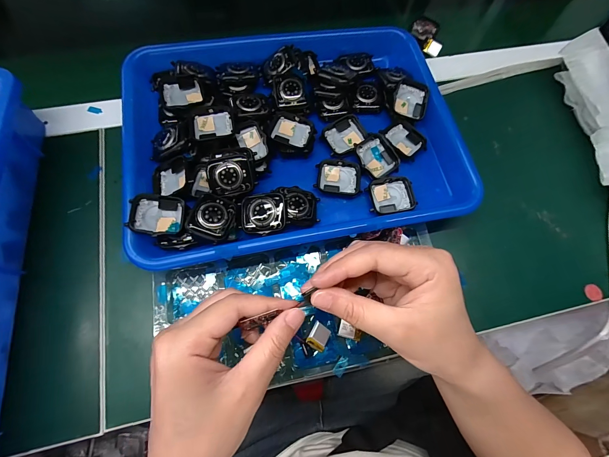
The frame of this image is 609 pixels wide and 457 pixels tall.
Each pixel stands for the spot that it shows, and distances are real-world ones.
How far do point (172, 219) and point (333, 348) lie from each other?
0.181 m

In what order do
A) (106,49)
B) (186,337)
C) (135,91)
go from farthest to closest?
(106,49) → (135,91) → (186,337)

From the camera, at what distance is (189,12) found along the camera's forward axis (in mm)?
1063

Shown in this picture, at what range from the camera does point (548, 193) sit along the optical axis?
323mm

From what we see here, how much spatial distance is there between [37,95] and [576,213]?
1.654 metres

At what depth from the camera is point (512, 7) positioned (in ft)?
2.569

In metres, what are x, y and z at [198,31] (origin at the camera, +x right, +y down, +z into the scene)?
(-0.394, -0.728, 1.098)

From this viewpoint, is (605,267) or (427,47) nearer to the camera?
(605,267)

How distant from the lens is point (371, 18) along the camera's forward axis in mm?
1059

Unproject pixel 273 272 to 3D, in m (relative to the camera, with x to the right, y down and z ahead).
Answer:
(-0.029, 0.041, 0.279)

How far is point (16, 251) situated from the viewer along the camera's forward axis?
10.33 inches

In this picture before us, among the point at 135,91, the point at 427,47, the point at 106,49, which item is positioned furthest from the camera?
the point at 106,49

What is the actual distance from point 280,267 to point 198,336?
12.6cm

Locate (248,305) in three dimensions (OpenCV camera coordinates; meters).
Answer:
(-0.034, 0.047, 0.179)

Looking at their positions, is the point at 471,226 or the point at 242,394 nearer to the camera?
the point at 242,394

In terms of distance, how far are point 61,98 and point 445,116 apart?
4.839ft

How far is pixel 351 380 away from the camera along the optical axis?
0.467 meters

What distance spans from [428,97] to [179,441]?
0.364 metres

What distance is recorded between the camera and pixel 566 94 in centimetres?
36.3

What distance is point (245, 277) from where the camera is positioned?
276mm

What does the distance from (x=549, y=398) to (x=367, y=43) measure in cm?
76.2

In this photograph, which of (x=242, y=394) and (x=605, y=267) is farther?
(x=605, y=267)

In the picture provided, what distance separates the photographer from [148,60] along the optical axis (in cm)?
31.5
